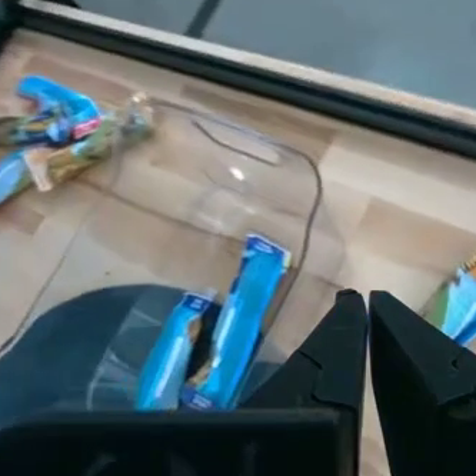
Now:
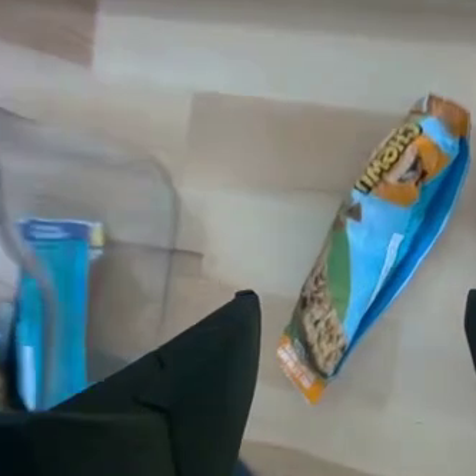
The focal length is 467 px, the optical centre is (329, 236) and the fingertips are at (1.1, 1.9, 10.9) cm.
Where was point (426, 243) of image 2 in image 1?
out of view
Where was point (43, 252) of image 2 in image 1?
[257, 258]
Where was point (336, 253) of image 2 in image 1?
[439, 302]
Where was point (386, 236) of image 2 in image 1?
[470, 302]
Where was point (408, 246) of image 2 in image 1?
out of view
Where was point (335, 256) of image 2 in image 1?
[438, 303]
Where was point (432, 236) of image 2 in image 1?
out of view
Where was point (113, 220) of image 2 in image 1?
[300, 255]
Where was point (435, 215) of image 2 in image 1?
out of view
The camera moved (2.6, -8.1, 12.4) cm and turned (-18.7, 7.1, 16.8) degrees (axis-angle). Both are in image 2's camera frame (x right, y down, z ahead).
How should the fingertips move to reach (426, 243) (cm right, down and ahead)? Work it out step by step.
In image 1: out of view, so can't triangulate
Depth by eye ≈ 19.0 cm
Right of the camera = (x - centre x) * depth / focal length = (426 - 329) * 19.0 / 467 = 3.9 cm
Down from the camera = (y - centre y) * depth / focal length = (243 - 236) * 19.0 / 467 = 0.3 cm
Offset = (right, down, depth) - fingertips = (3.9, 0.3, 19.0) - (1.1, 1.9, 10.9) = (2.8, -1.6, 8.1) cm
Would the fingertips close on that exact spot? no
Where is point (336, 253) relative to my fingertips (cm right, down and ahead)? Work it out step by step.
In image 1: (439, 302)
Lens distortion: small
Without the rotation = (439, 302) rotated by (18.7, -7.1, -16.8) degrees = (373, 124)
Disparity in y = 124 - 253 = -129 px
Pixels from centre = 124 - 236 = -112 px
Depth = (focal length * move down - pixels from centre * move ahead) / disparity = (467 * (-8.1) - (-112) * 12.4) / (-129) = (-3782.7 - (-1388.8)) / (-129) = -2393.9 / (-129) = 18.6 cm
Right of the camera = (x - centre x) * depth / focal length = (336 - 329) * 18.6 / 467 = 0.3 cm
Down from the camera = (y - centre y) * depth / focal length = (253 - 236) * 18.6 / 467 = 0.7 cm
Offset = (right, down, depth) - fingertips = (0.3, 0.7, 18.6) - (1.1, 1.9, 10.9) = (-0.8, -1.2, 7.7) cm
Would the fingertips close on that exact spot? no
